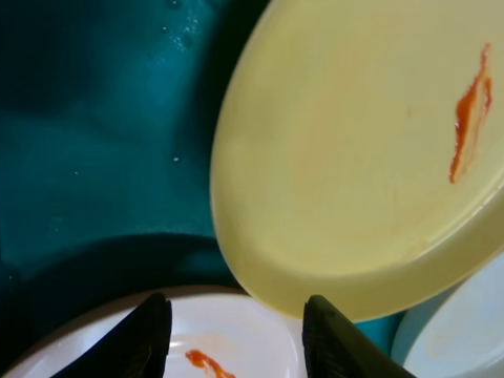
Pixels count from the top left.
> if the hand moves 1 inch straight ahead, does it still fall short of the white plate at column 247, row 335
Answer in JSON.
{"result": true}
